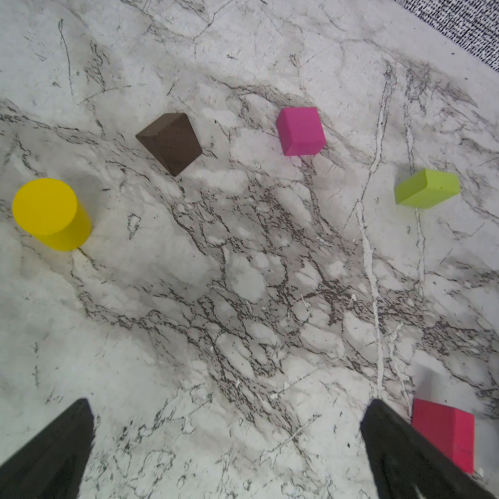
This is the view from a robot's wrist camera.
The estimated width of the magenta cube at (x=300, y=131) is 3.3 cm.
Comparing the yellow cylinder at (x=50, y=214) with the brown block at (x=169, y=142), the nearer to the camera is the yellow cylinder.
In this image, the depth of the lime block at (x=426, y=188) is roughly 20.7 cm.
